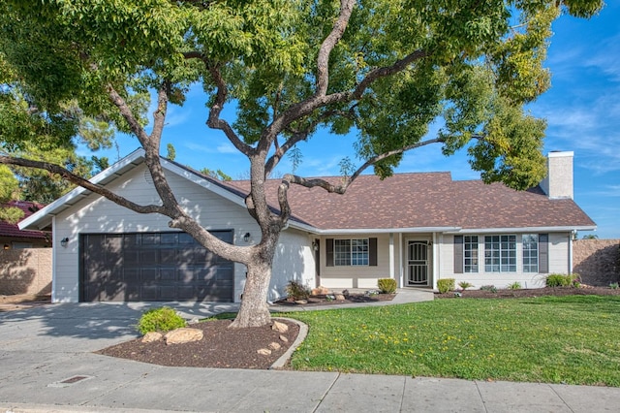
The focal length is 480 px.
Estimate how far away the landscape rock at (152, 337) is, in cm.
866.4
